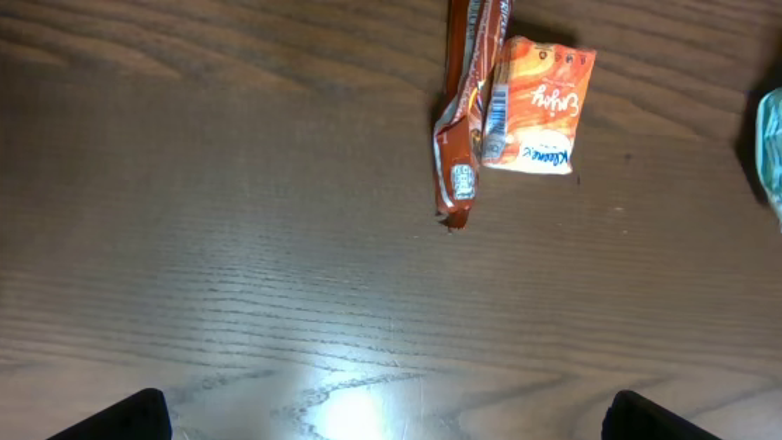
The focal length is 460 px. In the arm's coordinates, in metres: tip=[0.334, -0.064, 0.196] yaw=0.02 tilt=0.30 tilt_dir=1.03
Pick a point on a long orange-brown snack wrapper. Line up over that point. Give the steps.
Long orange-brown snack wrapper: at (476, 41)
Where the gripper would land: (332, 242)
Gap right in the picture ~ 0.077 m
Gap up in the picture ~ 0.116 m
Picture right, in the arm's axes = (cos(yaw), sin(yaw)) = (cos(0.02), sin(0.02)) = (1.000, 0.020)
Picture up, in the arm's axes = (-sin(yaw), cos(yaw)) = (-0.020, 1.000)
Move = gap right * picture right + gap up * picture up = 0.077 * (1.000, 0.020) + 0.116 * (-0.020, 1.000) = (0.075, 0.118) m
Goal = tip + move = (0.334, -0.064) + (0.075, 0.118) = (0.409, 0.054) m
Length of the move = sqrt(0.075**2 + 0.118**2) = 0.140 m
Lined up before the move (within 0.02 m)? 0.140 >= 0.02, so no
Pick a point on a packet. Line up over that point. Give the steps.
Packet: at (542, 75)
Where the gripper would land: (332, 242)
Gap right in the picture ~ 0.118 m
Gap up in the picture ~ 0.101 m
Picture right, in the arm's axes = (cos(yaw), sin(yaw)) = (cos(0.02), sin(0.02)) = (1.000, 0.020)
Picture up, in the arm's axes = (-sin(yaw), cos(yaw)) = (-0.020, 1.000)
Move = gap right * picture right + gap up * picture up = 0.118 * (1.000, 0.020) + 0.101 * (-0.020, 1.000) = (0.116, 0.103) m
Goal = tip + move = (0.334, -0.064) + (0.116, 0.103) = (0.450, 0.039) m
Length of the move = sqrt(0.116**2 + 0.103**2) = 0.155 m
Lined up before the move (within 0.02 m)? 0.155 >= 0.02, so no
